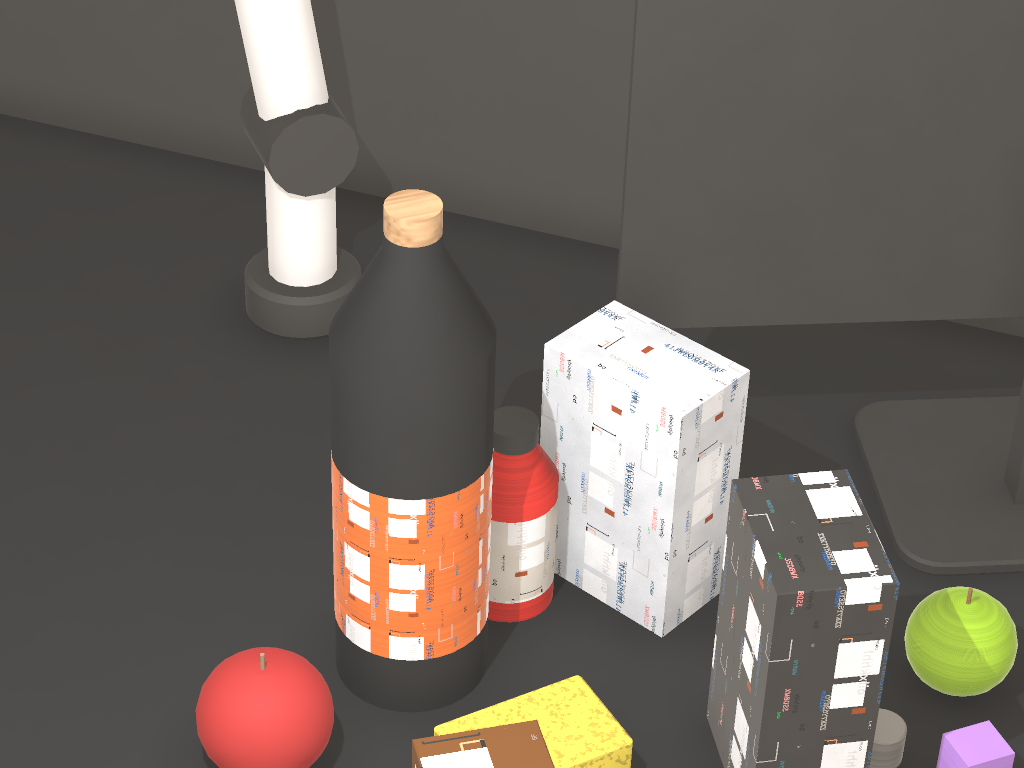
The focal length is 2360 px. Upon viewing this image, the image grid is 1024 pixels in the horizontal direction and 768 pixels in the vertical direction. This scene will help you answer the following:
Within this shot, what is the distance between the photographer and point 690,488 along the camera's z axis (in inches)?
52.74

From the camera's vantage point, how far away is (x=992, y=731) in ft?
4.223

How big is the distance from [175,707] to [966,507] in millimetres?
511

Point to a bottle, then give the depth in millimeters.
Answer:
(412, 469), 1233 millimeters

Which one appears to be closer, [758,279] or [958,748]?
[958,748]

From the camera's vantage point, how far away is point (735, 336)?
1.647 metres

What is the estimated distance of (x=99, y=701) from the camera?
1.337 meters

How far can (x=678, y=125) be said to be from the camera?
4.366 feet

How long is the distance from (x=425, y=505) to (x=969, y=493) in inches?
16.45

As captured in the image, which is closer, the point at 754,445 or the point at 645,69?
the point at 645,69

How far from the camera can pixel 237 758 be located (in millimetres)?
1253

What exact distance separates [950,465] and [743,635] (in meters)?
0.332

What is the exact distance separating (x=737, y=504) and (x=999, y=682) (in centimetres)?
22.4

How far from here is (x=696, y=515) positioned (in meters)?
1.359

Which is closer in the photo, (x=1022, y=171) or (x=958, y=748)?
(x=958, y=748)

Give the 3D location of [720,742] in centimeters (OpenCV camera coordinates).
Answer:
(11.6, 20.0, 131.1)

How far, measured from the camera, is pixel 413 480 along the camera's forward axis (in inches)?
48.73

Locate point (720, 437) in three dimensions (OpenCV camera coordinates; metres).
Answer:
(0.119, 0.030, 1.341)
